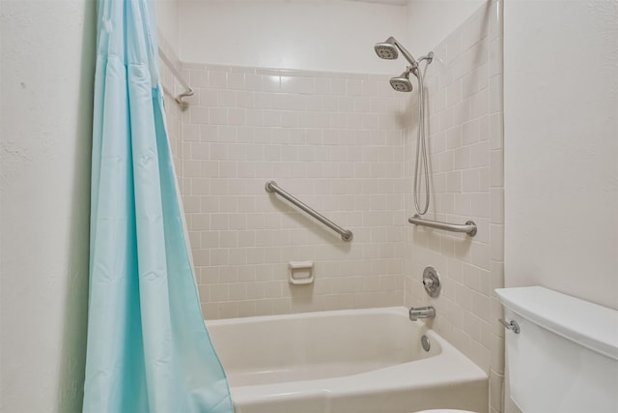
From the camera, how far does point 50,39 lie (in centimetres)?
59

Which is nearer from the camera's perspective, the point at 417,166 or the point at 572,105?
the point at 572,105

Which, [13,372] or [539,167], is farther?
[539,167]

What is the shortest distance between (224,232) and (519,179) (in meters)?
1.39

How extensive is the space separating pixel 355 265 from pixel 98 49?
5.01 feet

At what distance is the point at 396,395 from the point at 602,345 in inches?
25.5

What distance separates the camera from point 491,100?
42.7 inches

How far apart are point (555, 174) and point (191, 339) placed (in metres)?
1.13

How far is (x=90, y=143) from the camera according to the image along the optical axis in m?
0.71

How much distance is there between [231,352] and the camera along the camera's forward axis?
1.60 metres

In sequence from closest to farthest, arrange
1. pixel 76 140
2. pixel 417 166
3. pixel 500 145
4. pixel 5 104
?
pixel 5 104 < pixel 76 140 < pixel 500 145 < pixel 417 166

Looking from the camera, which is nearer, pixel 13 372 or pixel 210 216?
pixel 13 372

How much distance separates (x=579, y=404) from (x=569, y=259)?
35 centimetres

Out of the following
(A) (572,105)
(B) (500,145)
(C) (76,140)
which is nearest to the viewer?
(C) (76,140)

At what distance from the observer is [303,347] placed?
167 cm

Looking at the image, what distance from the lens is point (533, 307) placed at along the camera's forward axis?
74 cm

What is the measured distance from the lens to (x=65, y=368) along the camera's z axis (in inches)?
24.9

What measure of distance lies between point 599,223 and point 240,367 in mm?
1626

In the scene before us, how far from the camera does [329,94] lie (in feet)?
5.74

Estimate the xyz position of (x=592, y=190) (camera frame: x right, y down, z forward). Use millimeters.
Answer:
(704, -41, 733)

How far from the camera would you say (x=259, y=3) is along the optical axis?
1.70m

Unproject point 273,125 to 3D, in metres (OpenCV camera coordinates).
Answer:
(-0.20, -0.47, 1.70)

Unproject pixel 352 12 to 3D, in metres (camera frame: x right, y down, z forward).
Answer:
(0.27, -1.17, 1.78)
